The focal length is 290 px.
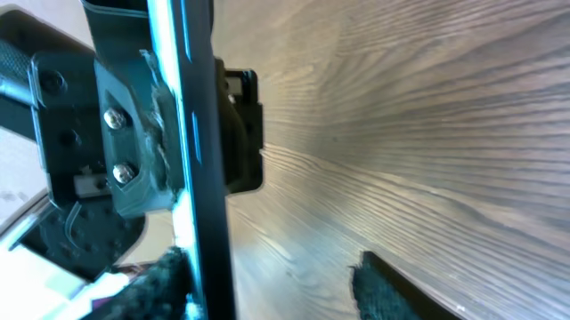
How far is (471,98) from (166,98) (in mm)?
217

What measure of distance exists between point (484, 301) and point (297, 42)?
360 mm

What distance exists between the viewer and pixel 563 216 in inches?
6.45

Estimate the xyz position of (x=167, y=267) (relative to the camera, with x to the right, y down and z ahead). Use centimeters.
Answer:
(-3.0, 2.9, 7.6)

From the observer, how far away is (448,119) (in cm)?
22.2

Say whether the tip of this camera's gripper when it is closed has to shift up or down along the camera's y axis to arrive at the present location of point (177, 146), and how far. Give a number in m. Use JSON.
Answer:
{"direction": "up", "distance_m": 0.038}

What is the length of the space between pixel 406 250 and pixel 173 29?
0.260 meters

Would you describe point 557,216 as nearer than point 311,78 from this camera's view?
Yes

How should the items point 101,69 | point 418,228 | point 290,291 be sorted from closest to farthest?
point 101,69 < point 418,228 < point 290,291

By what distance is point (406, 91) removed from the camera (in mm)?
255

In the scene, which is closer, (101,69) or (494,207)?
(101,69)

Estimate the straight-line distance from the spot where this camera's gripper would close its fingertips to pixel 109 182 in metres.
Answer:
0.078

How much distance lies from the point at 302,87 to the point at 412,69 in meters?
0.175

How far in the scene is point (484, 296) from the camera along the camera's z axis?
0.199m

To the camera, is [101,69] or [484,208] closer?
[101,69]

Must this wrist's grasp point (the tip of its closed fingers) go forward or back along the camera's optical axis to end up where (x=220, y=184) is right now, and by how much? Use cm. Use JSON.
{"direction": "back", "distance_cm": 3.3}

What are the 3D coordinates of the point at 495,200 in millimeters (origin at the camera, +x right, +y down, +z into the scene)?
(144, 28, 193)

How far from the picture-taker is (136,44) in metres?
0.139

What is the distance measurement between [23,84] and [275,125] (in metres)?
0.338

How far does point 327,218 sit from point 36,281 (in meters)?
0.272

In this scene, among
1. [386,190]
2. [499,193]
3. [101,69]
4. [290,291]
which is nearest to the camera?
[101,69]

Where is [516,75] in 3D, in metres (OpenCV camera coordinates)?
(0.150, -0.054, 0.183)

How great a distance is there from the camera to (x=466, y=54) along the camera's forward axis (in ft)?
0.689

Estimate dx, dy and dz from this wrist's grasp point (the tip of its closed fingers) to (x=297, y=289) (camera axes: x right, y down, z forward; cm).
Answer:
(2.2, 15.3, 31.9)

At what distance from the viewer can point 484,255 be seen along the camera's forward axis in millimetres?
199

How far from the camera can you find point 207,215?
6.2 centimetres

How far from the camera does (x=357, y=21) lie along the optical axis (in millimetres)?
307
